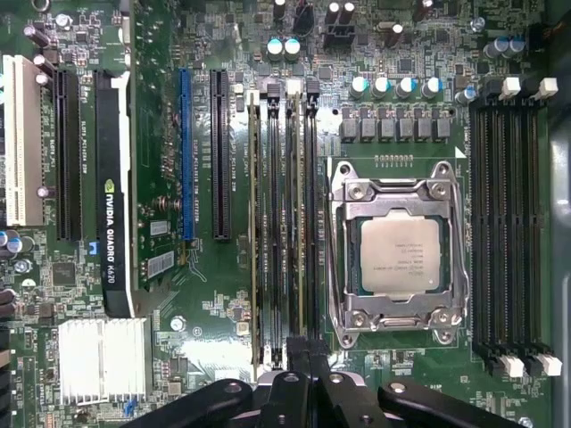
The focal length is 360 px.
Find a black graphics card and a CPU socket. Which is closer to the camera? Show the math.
Black graphics card: at (116, 177), depth ≈ 12.3 cm
CPU socket: at (398, 253), depth ≈ 19.0 cm
Compare the depths: 12.3 < 19.0
Closer: black graphics card
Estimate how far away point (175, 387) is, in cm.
19.1
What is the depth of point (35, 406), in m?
0.190
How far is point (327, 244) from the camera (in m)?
0.194
